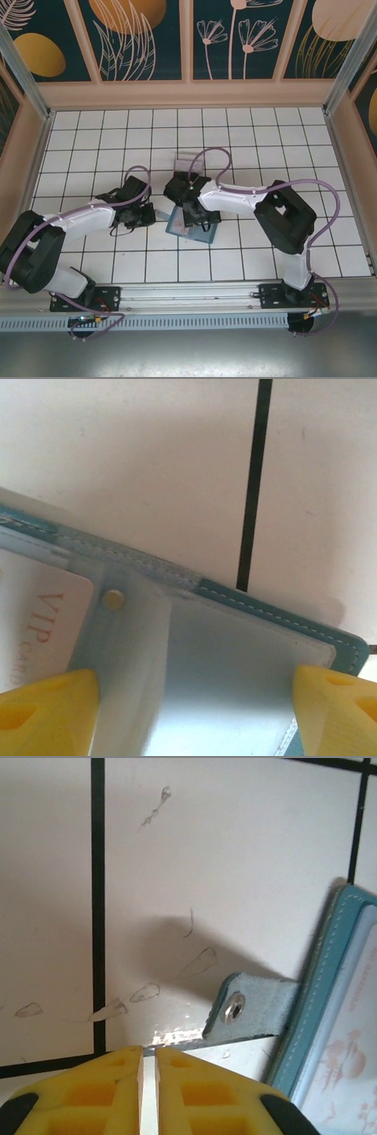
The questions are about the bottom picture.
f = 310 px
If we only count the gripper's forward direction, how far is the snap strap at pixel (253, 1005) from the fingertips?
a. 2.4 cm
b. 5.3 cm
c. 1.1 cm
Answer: a. 2.4 cm
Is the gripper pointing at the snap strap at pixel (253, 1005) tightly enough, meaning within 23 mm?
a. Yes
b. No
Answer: b. No
